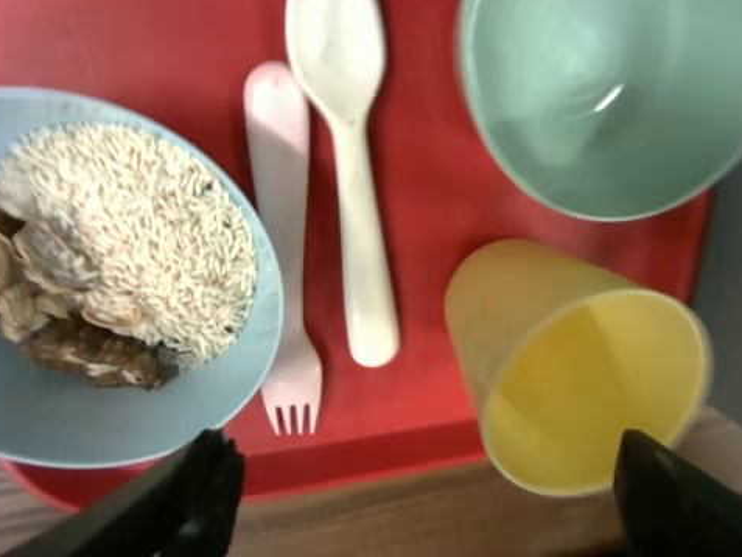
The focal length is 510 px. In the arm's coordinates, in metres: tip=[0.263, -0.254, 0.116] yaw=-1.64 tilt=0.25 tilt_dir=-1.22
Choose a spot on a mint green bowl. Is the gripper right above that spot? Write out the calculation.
Mint green bowl: at (623, 87)
Where the gripper would land: (361, 266)
Offset right in the image ≈ 0.111 m
Offset up in the image ≈ 0.068 m
Image right, in the arm's axes = (cos(yaw), sin(yaw)) = (cos(-1.64), sin(-1.64)) = (-0.069, -0.998)
Image up, in the arm's axes = (-sin(yaw), cos(yaw)) = (0.998, -0.069)
Move = offset right · image right + offset up · image up = 0.111 · (-0.069, -0.998) + 0.068 · (0.998, -0.069) = (0.060, -0.115) m
New position = tip + move = (0.263, -0.254) + (0.060, -0.115) = (0.323, -0.369) m
Length of the move = √(0.060² + (-0.115)²) = 0.130 m
Lined up (within 0.02 m)? 0.130 ≥ 0.02, so no
